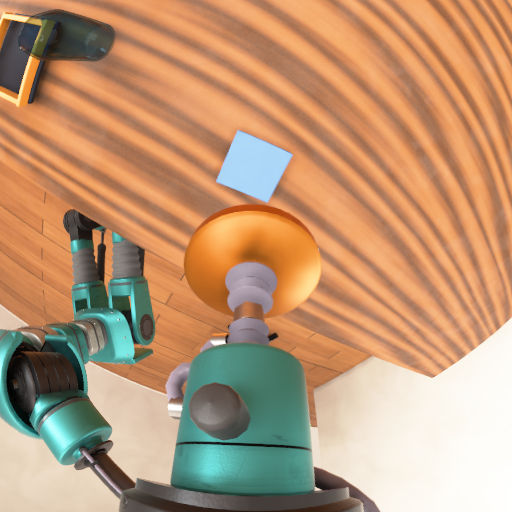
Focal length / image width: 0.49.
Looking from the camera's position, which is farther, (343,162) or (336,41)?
(343,162)

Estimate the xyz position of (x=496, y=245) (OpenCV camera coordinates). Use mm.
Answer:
(491, -21, 339)

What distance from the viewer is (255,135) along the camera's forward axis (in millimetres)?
263

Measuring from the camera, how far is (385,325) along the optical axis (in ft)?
1.524

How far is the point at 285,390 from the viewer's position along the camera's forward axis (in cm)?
5.9

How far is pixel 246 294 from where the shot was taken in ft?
0.337

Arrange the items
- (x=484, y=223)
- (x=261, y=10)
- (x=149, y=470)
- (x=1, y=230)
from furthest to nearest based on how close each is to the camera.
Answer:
(x=149, y=470), (x=1, y=230), (x=484, y=223), (x=261, y=10)

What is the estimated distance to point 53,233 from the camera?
122.0 cm

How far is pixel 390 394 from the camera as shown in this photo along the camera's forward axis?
154.7cm

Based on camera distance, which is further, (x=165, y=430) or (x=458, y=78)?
(x=165, y=430)

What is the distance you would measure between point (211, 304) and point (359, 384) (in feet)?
7.407

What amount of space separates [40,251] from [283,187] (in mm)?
1863

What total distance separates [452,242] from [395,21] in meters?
0.355

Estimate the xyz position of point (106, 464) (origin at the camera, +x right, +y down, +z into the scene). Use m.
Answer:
(-0.185, 0.257, 0.190)

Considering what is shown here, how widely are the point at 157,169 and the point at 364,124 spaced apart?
26.1 cm

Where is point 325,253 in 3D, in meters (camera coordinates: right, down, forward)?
(0.103, -0.004, 0.358)

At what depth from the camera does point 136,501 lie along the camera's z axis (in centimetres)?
2.8

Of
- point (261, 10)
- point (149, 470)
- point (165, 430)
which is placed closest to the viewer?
point (261, 10)

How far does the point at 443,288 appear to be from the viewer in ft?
1.326

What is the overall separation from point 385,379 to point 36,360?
85.02 inches

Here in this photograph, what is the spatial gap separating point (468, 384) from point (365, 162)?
69.05 inches

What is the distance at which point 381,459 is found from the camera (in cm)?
124.5

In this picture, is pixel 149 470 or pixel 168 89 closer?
pixel 168 89
